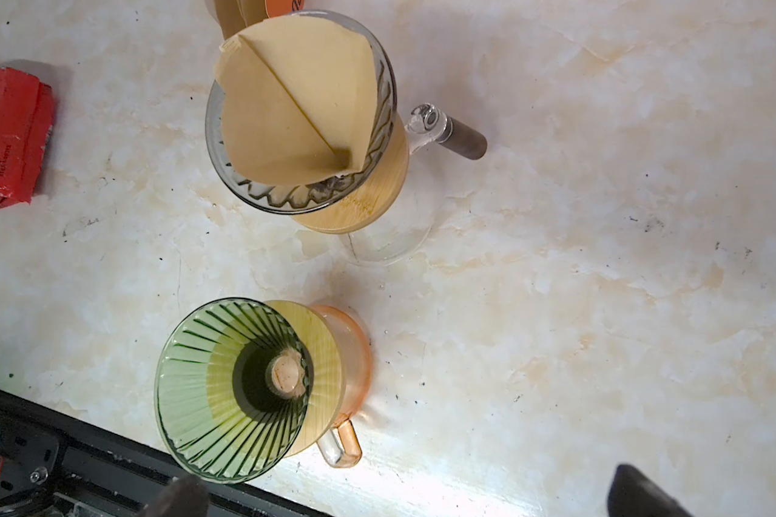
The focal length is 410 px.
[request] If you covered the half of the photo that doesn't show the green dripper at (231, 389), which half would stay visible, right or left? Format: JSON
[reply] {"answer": "left"}
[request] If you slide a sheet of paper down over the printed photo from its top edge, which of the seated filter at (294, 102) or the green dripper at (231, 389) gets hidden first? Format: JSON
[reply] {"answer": "the seated filter"}
